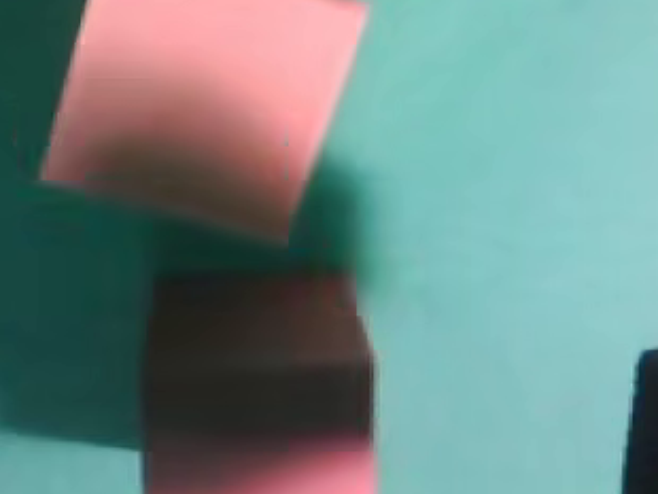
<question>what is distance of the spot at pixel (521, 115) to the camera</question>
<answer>0.162 metres</answer>
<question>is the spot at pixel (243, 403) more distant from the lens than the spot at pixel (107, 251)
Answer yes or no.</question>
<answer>no</answer>
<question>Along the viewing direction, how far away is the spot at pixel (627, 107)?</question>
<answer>0.164 metres</answer>
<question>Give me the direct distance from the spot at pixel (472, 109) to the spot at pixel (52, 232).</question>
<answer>0.068 metres</answer>
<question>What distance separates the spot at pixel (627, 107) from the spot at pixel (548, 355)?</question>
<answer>0.044 metres</answer>
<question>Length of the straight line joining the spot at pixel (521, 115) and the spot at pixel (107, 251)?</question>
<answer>0.068 metres</answer>
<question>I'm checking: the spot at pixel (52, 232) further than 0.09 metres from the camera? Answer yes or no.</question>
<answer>yes</answer>
